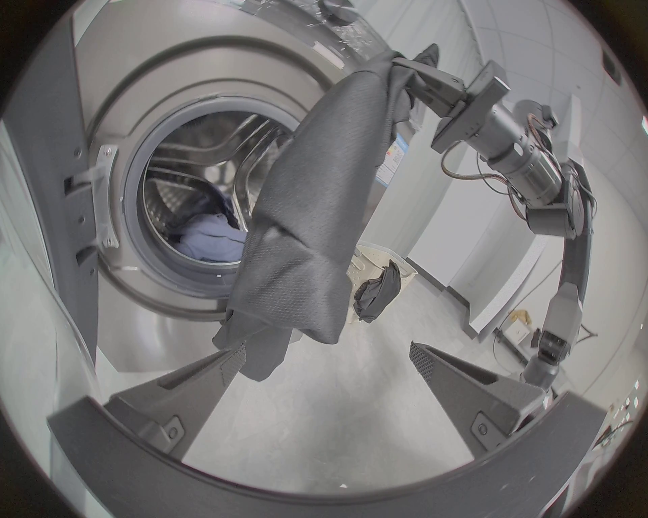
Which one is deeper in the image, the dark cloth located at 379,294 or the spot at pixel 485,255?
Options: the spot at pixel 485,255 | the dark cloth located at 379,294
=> the spot at pixel 485,255
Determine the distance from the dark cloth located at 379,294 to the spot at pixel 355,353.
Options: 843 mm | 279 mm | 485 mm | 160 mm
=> 279 mm
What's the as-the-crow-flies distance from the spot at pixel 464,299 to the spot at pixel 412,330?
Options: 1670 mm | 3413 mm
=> 1670 mm
